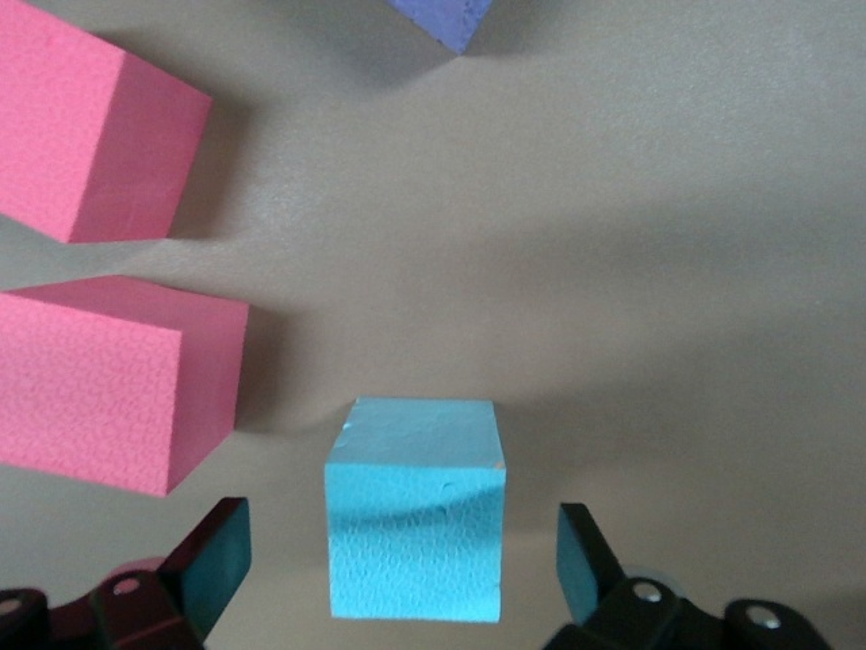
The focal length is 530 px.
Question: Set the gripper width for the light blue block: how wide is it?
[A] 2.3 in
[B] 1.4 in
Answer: [A]

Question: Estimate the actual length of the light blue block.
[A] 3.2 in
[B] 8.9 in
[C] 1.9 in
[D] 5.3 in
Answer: [A]

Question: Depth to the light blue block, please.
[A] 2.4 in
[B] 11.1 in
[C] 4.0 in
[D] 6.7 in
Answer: [D]

